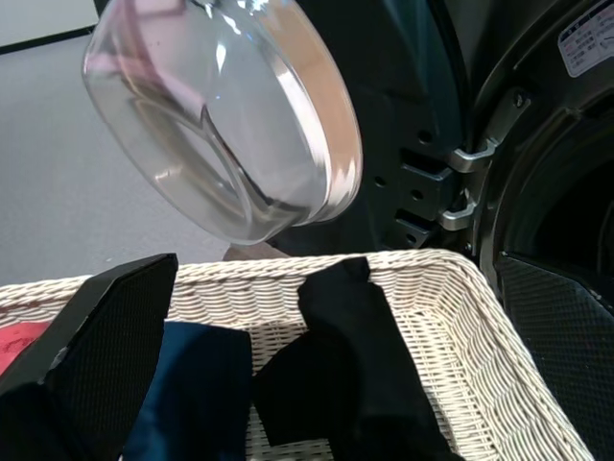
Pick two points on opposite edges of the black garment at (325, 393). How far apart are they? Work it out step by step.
Real span ~ 12.7 cm
Edge pixels: (263, 423), (409, 355)
Apparent span = sqrt((409 - 263)**2 + (423 - 355)**2) = 161 px
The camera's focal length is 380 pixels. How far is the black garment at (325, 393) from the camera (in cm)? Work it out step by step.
Depth = focal length * real span / apparent span = 380 * 12.7 / 161 = 30.0 cm
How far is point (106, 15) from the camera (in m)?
0.305
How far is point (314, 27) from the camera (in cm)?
24.0
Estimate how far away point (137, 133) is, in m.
0.372
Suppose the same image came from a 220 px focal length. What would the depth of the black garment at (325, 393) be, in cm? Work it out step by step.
Depth = focal length * real span / apparent span = 220 * 12.7 / 161 = 17.4 cm
